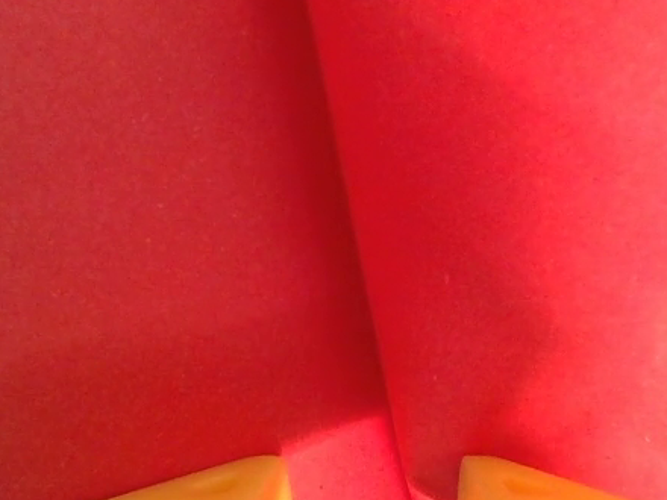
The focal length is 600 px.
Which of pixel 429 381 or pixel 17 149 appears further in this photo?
pixel 429 381

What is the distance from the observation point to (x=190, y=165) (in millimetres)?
74

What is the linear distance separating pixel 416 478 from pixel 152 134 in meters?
0.068

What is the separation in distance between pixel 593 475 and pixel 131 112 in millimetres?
92

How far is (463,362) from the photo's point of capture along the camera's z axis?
92 millimetres

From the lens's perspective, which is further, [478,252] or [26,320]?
[478,252]

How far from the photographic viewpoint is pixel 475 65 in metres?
0.082

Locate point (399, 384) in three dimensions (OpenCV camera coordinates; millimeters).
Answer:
(11, 22, 96)

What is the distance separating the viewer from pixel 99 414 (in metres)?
0.072

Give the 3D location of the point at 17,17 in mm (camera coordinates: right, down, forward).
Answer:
(-32, -24, 62)

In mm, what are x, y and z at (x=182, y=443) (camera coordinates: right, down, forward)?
(-20, 26, 79)

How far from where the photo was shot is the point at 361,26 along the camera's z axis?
78 mm

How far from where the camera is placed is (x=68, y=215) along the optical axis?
6.8 cm

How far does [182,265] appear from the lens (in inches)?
2.95

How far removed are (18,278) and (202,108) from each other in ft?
0.093

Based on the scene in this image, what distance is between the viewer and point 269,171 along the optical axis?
8.0 centimetres

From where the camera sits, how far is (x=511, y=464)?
8.3 cm

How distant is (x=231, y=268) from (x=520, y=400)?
0.050 meters

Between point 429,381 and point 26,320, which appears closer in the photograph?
point 26,320

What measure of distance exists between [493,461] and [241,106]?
0.197 ft
